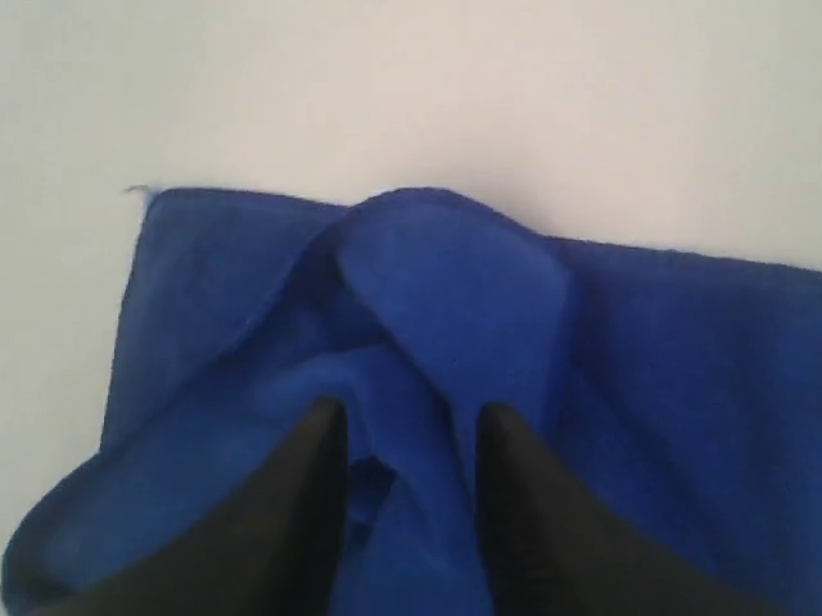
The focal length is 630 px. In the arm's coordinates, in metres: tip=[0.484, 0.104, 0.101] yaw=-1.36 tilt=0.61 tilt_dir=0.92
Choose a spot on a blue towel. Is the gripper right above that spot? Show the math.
Blue towel: pixel (663, 368)
Spot straight below the gripper: (518, 409)
Gap right in the picture ≈ 0.042 m
Gap up in the picture ≈ 0.015 m
Picture right, in the arm's axes = (cos(yaw), sin(yaw)) = (cos(-1.36), sin(-1.36)) = (0.209, -0.978)
Picture up, in the arm's axes = (-sin(yaw), cos(yaw)) = (0.978, 0.209)
Move = gap right · picture right + gap up · picture up = 0.042 · (0.209, -0.978) + 0.015 · (0.978, 0.209) = (0.023, -0.038) m
New position = tip + move = (0.484, 0.104) + (0.023, -0.038) = (0.507, 0.066) m
Length of the move = √(0.023² + (-0.038)²) = 0.044 m
Lined up (within 0.02 m)? 0.044 ≥ 0.02, so no
